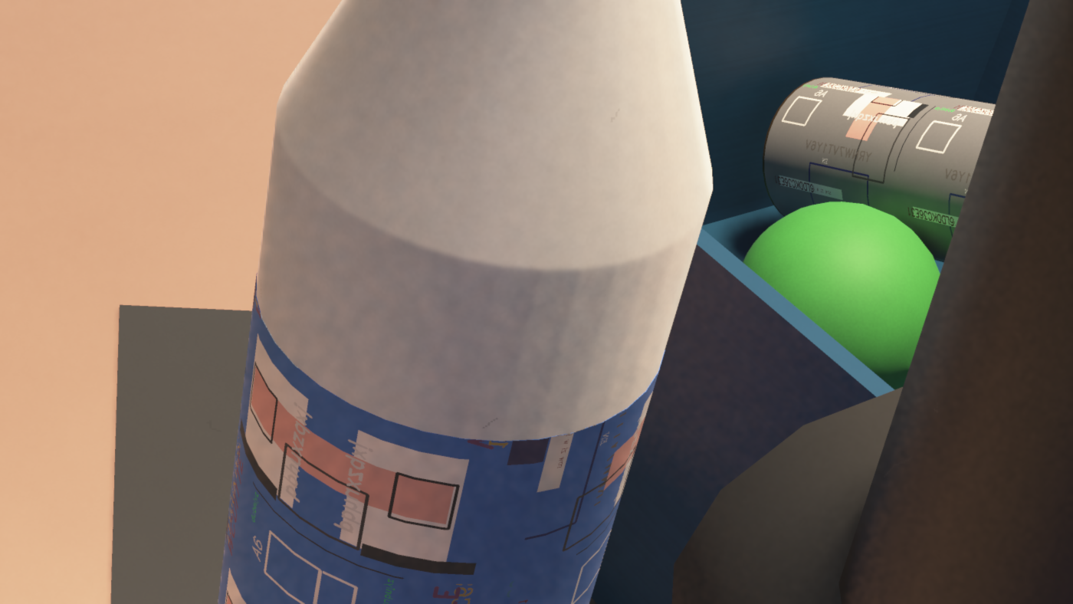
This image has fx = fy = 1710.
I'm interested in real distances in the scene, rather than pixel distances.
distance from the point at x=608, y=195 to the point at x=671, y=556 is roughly 192 mm
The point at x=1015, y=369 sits 181 mm from the camera.
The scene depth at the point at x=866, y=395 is 370 mm.
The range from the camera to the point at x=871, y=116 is 563 mm.
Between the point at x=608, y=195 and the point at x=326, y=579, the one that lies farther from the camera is the point at x=326, y=579.
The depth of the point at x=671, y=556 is 439 mm.
